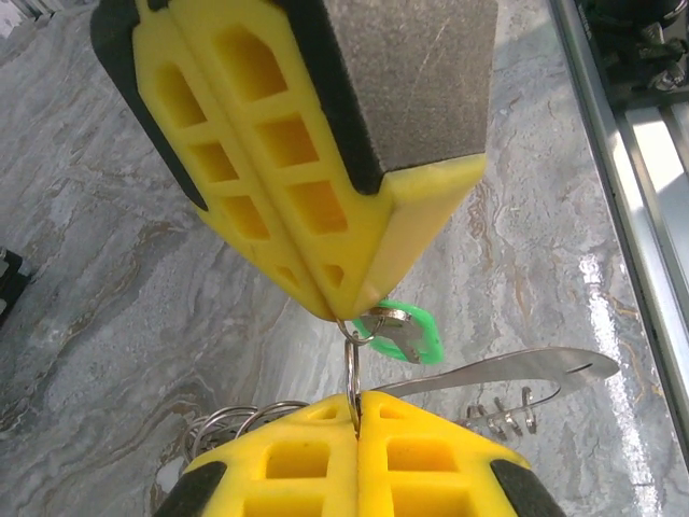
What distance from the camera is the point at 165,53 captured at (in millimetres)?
65

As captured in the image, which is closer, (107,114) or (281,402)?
(281,402)

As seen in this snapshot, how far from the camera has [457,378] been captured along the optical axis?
0.814ft

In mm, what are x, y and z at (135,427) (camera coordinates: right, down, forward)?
(-148, 116, 288)

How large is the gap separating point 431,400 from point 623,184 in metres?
0.195

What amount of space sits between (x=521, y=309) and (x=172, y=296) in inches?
10.05

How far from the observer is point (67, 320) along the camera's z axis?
34.5cm

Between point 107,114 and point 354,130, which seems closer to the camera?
point 354,130

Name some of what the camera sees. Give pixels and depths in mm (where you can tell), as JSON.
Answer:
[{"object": "thin metal keyring", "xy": [351, 380]}, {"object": "green-tagged key", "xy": [420, 332], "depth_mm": 102}]

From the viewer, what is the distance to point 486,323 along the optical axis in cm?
26.4

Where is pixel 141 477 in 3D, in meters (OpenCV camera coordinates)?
(-0.135, 0.142, 0.272)

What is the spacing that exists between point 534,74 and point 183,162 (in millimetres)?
349

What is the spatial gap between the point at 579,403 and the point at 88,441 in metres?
0.319

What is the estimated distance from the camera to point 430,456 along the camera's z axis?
0.236 ft

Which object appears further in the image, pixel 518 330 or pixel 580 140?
pixel 580 140

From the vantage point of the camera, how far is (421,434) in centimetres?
7.2

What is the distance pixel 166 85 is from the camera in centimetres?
7.2

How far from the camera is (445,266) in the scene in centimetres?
28.8
